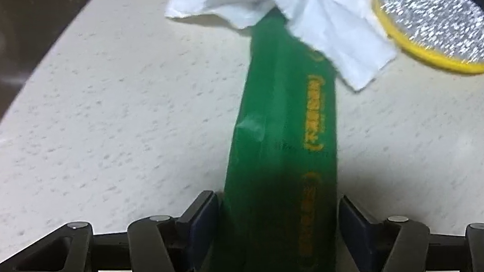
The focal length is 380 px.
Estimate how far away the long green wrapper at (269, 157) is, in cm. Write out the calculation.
Real size ≈ 5.0 cm
Endpoints: (229, 155), (336, 161)
Apparent size = √((336 - 229)² + (161 - 155)²) = 107 px
Distance from the camera = focal length · real size / apparent size = 380 · 5.0 / 107 = 17.8 cm
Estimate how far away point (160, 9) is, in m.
0.26
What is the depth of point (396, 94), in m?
0.22
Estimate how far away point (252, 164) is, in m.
0.17
